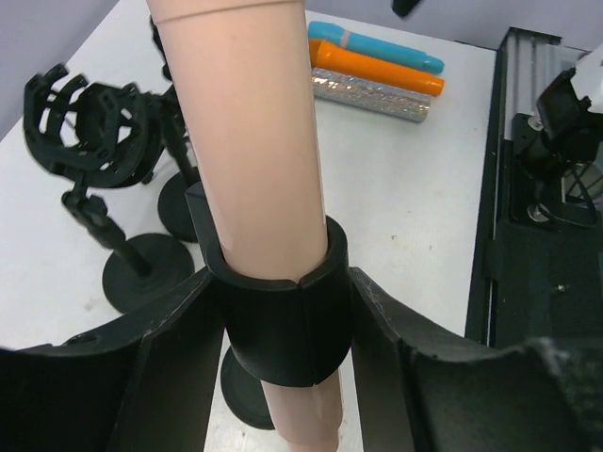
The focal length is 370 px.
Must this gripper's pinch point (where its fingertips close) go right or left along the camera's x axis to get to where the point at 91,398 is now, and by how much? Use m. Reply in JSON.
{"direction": "left", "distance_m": 0.021}

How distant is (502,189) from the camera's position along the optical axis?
52.7cm

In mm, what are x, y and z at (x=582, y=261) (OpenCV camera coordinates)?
(373, 41, 482)

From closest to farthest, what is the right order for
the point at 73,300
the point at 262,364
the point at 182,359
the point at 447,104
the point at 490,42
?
the point at 182,359
the point at 262,364
the point at 73,300
the point at 447,104
the point at 490,42

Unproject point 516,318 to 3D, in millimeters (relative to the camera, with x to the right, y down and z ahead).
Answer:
(266, 108, 449)

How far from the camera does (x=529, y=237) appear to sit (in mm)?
494

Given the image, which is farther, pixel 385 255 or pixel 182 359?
pixel 385 255

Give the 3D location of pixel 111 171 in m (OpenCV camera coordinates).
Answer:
(-0.145, -0.045, 0.284)

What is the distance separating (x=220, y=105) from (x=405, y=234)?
445 mm

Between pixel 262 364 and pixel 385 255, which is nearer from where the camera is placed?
pixel 262 364

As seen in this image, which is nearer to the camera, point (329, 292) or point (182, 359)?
point (182, 359)

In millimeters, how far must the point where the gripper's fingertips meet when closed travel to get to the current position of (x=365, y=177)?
409

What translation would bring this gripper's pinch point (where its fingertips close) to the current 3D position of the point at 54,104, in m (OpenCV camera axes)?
(-0.192, -0.118, 0.145)

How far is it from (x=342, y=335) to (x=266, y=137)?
52mm

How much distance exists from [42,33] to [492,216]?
743mm

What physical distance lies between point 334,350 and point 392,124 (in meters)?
0.519

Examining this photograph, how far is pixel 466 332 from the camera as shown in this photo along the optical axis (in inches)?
17.45

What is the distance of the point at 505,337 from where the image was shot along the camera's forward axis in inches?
17.31

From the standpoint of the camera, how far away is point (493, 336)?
44.4 centimetres

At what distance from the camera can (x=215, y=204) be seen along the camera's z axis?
3.96 inches

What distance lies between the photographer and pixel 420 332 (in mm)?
81

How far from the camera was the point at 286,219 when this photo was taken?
0.099 meters

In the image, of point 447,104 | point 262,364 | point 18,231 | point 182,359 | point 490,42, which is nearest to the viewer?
point 182,359

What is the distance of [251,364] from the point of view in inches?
4.84

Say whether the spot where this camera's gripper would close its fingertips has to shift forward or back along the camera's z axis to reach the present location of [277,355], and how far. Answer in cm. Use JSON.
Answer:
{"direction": "back", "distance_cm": 3.5}

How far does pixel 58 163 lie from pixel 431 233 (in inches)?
16.79

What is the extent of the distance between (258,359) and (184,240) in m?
0.392
